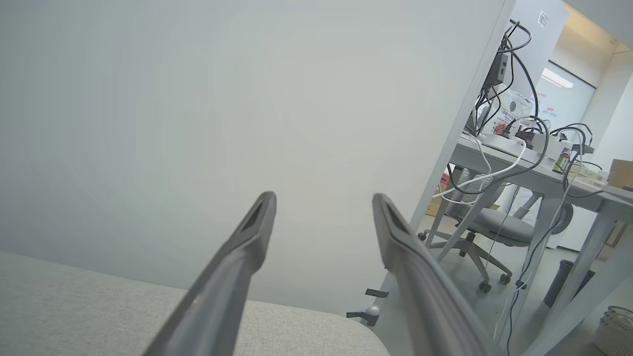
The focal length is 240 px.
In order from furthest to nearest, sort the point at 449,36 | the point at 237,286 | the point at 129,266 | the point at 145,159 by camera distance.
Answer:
the point at 129,266 > the point at 145,159 > the point at 449,36 > the point at 237,286

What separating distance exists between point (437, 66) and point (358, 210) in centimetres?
34.0

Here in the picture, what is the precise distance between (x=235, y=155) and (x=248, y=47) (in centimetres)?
21.0

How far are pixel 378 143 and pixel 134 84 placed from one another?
0.487 metres

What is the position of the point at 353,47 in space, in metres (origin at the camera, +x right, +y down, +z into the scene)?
(0.072, -0.246, 0.457)

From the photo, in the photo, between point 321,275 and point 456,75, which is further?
point 321,275

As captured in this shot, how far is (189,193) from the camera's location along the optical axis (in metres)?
0.540

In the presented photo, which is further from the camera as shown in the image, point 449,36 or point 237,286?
point 449,36

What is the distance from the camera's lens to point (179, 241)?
0.571m

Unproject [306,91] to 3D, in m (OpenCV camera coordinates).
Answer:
(-0.017, -0.169, 0.481)

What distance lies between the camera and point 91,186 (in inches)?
20.27

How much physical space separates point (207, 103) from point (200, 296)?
47.9 centimetres

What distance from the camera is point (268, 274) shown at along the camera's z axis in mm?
604

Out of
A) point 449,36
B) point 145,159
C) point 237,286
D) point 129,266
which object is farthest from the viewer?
point 129,266

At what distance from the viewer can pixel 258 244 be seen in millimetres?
85

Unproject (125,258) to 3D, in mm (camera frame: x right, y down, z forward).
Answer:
(-461, 200, 576)

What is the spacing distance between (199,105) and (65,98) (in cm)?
23.8

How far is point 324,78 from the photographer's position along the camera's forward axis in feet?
1.562

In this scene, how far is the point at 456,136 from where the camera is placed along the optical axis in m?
0.498

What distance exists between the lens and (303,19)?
0.437m

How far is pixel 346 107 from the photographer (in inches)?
19.44

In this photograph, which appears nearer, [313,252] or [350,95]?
[350,95]

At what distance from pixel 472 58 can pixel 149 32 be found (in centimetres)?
60.2
